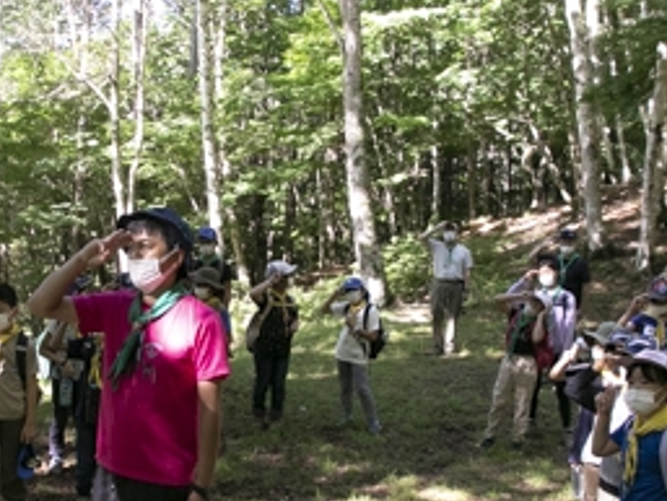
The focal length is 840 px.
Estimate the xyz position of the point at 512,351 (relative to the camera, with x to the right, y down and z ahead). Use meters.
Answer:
(1.70, 0.99, 8.17)

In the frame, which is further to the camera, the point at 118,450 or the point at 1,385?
the point at 1,385

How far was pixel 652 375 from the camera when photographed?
3.73m

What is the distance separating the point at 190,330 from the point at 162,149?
23.9 metres

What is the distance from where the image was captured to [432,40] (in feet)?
84.6

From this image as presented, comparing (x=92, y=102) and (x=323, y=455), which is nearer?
(x=323, y=455)

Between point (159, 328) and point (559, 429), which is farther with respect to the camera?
point (559, 429)

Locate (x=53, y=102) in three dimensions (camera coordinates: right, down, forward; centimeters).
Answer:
(-878, -458, 2616)

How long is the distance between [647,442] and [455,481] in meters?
3.75

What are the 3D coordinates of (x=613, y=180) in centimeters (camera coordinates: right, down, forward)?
(952, -230, 3023)

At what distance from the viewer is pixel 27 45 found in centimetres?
2865

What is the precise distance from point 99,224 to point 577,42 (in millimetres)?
22176

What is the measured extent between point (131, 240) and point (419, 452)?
551cm

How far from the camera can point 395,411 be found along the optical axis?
975 centimetres

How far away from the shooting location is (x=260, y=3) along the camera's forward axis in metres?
28.7

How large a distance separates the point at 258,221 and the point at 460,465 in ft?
88.4

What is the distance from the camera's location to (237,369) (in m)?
12.1

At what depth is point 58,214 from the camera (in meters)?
26.8

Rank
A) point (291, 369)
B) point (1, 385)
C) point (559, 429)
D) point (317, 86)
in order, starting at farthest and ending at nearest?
1. point (317, 86)
2. point (291, 369)
3. point (559, 429)
4. point (1, 385)

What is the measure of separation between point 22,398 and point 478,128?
22826mm

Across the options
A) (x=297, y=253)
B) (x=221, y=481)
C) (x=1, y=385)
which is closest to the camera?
(x=1, y=385)

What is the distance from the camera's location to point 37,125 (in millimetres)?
23266

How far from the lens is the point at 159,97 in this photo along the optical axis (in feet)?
92.6
